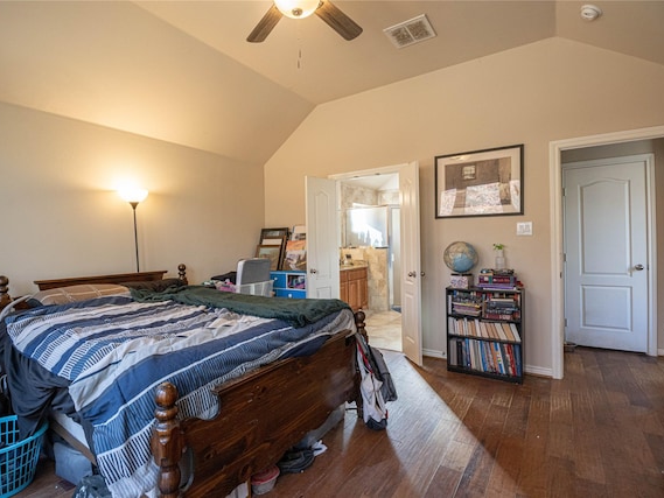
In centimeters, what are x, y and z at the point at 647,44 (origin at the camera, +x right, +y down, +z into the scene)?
(231, -150, 269)

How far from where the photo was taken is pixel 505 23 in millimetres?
2966

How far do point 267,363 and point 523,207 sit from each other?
9.48ft

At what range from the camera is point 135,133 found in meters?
3.53

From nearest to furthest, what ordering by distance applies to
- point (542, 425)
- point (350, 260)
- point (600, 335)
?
point (542, 425) → point (600, 335) → point (350, 260)

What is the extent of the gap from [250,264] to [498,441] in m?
2.62

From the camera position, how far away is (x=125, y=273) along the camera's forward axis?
341 cm

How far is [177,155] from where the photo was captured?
3980 mm

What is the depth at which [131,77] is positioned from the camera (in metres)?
2.97

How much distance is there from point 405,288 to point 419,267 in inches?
14.2

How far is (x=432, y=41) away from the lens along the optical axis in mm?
3179

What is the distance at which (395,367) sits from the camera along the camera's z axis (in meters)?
3.63

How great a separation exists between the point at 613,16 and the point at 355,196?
454 cm

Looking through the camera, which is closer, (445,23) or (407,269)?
(445,23)

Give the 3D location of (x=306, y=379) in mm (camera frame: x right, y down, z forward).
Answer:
(-150, 747, 1999)

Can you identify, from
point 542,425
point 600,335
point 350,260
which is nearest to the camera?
point 542,425

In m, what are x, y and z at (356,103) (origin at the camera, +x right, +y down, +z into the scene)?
(0.29, -1.78, 4.30)

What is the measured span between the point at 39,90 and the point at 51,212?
977 mm

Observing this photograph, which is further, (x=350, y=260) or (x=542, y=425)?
(x=350, y=260)

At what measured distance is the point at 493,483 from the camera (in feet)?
6.29

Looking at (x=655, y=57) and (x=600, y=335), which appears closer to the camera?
(x=655, y=57)

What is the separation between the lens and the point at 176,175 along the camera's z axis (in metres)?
3.96

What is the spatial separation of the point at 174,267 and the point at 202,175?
1.19 metres
